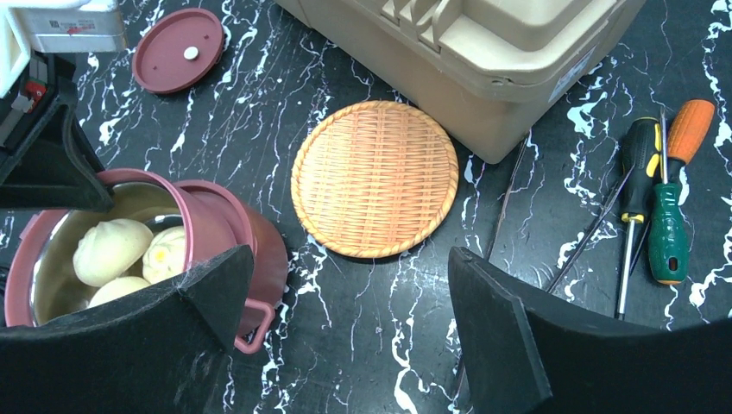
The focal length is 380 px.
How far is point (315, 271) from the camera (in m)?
0.398
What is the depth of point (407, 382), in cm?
34.7
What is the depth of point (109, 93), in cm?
54.4
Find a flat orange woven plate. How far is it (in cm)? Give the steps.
Position in the image: (374, 178)
Opposite edges: (315, 239), (433, 120)
Apparent size = √((433 − 315)² + (239 − 120)²) = 168 px
Physical size ≈ 17.7 cm
Distance = focal length × physical size / apparent size = 380 × 17.7 / 168 = 40.0 cm
